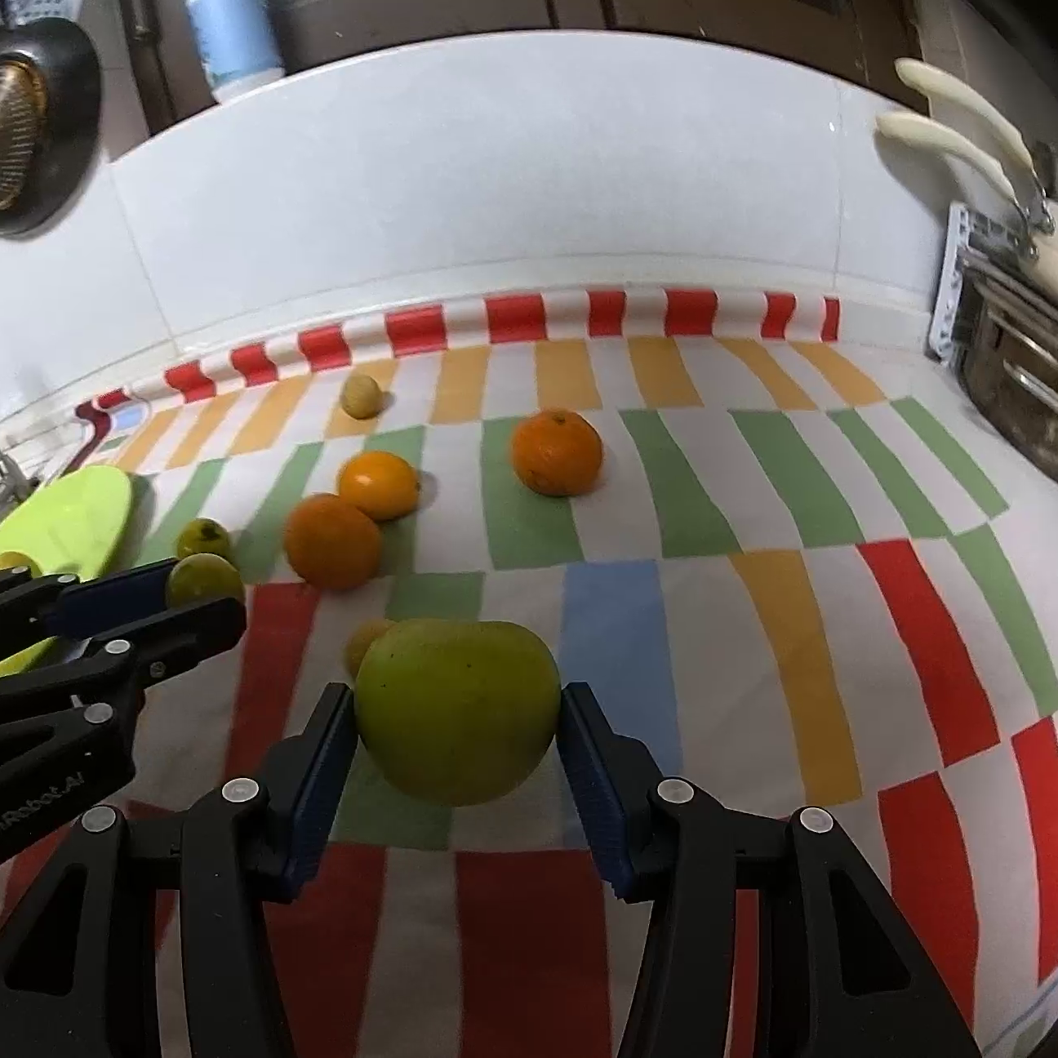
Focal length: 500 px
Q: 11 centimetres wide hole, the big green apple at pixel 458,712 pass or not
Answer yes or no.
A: yes
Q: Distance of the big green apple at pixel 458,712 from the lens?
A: approx. 9.9 centimetres
